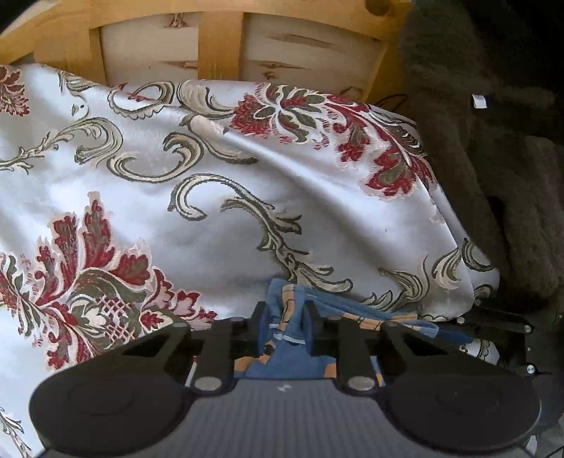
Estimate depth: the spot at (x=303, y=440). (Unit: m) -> 0.040
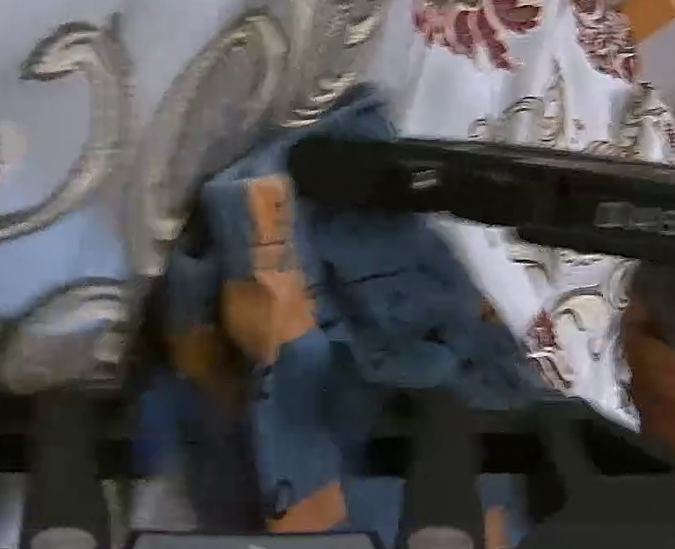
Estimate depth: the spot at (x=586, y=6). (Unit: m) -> 0.520
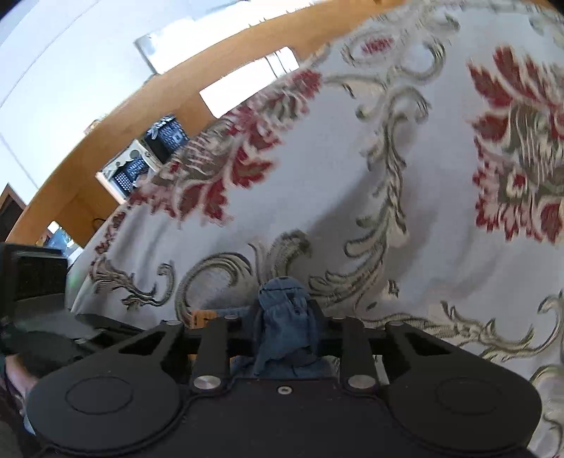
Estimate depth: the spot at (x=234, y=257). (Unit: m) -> 0.177
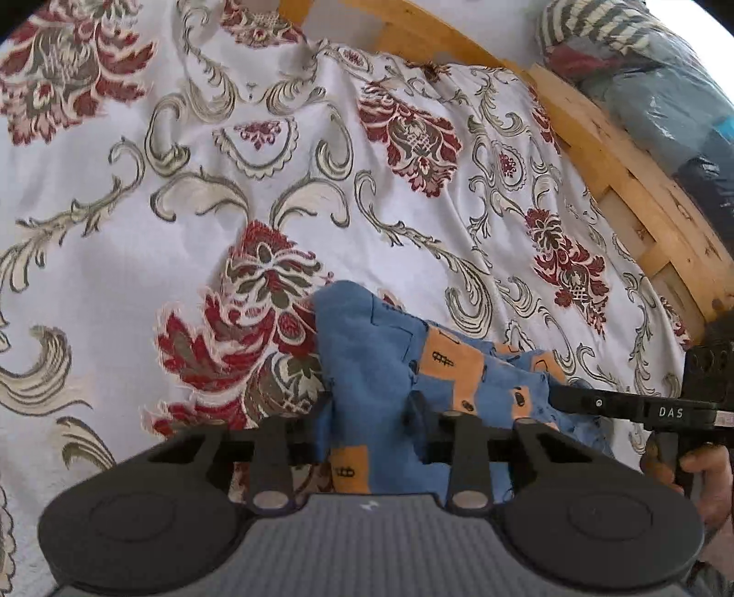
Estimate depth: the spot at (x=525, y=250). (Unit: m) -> 0.384
